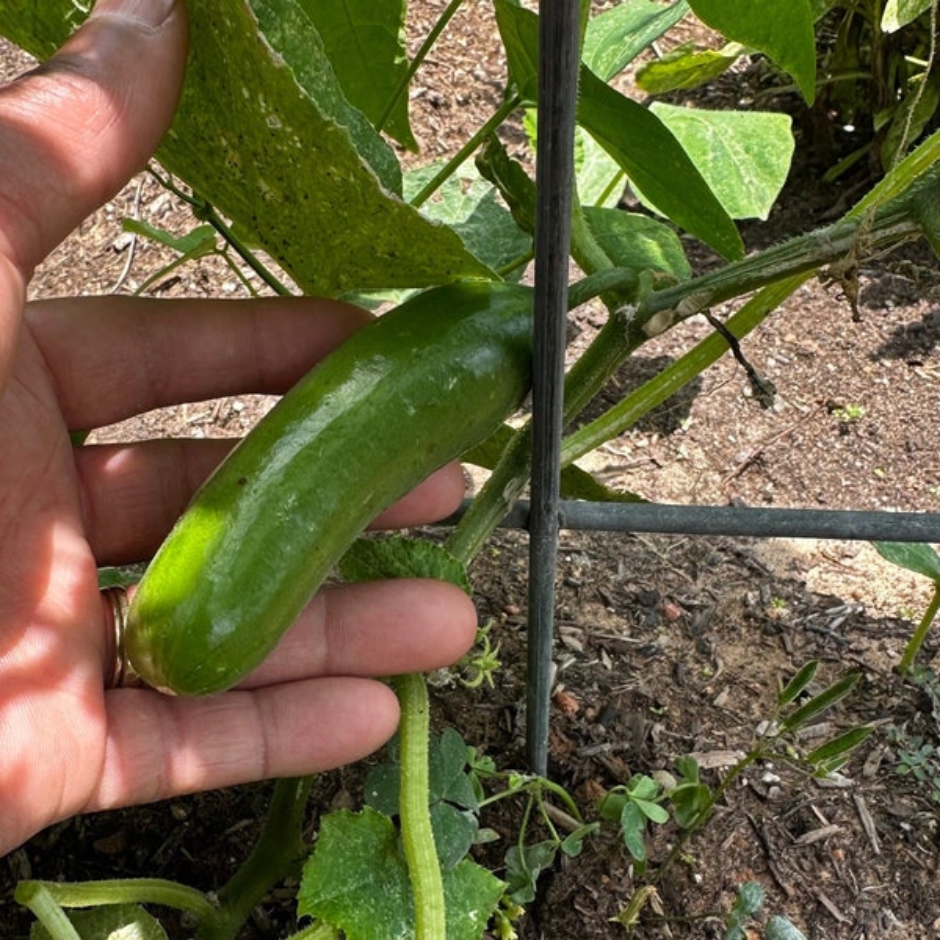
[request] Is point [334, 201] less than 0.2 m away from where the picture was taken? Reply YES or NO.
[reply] NO
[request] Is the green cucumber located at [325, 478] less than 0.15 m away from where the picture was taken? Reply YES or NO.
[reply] NO
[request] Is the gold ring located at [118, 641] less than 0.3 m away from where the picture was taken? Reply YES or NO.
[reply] NO
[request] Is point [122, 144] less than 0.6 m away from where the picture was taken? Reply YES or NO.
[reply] YES
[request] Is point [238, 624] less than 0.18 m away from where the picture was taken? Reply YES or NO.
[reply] NO
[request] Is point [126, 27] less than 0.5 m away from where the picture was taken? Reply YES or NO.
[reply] YES
